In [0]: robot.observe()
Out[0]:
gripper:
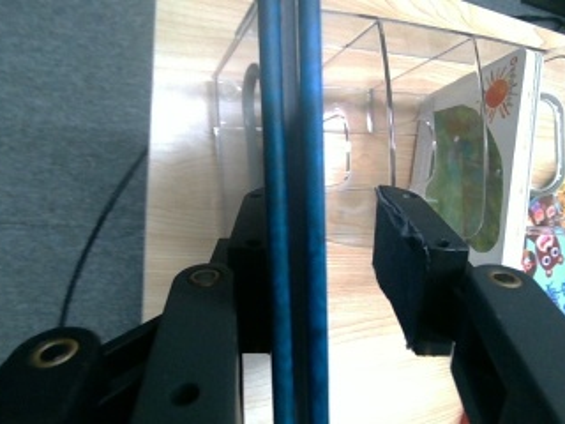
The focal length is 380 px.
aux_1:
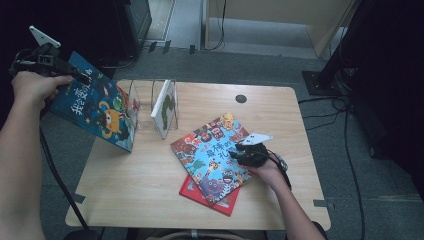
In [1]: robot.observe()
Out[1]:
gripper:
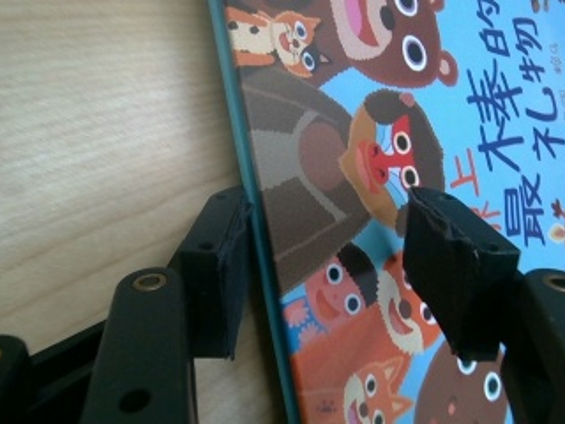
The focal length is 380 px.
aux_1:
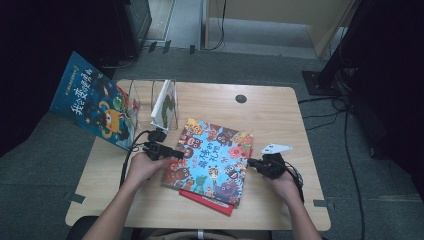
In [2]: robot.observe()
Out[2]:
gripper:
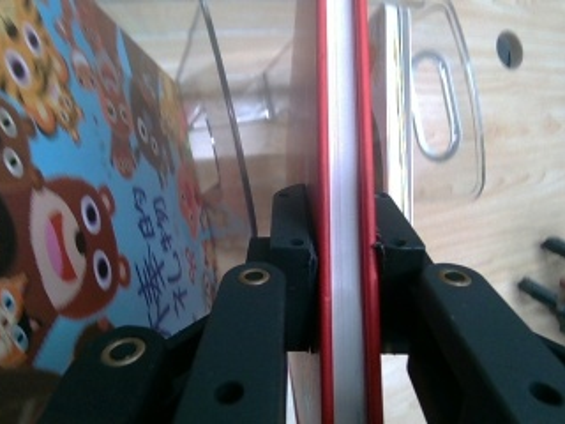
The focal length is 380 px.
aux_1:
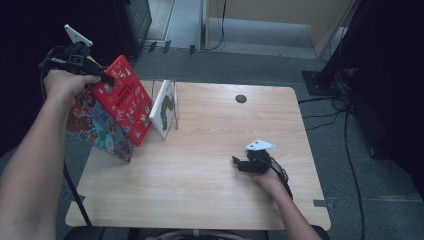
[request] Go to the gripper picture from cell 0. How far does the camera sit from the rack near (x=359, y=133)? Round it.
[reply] 37 centimeters
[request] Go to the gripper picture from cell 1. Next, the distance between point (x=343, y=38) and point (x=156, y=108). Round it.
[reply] 6 centimeters
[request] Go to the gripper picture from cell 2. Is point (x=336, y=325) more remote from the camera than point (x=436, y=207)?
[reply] No
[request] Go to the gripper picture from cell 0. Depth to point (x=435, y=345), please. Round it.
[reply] 8 centimeters
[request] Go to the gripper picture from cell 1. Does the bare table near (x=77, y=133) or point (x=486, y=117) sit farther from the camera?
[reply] Point (x=486, y=117)
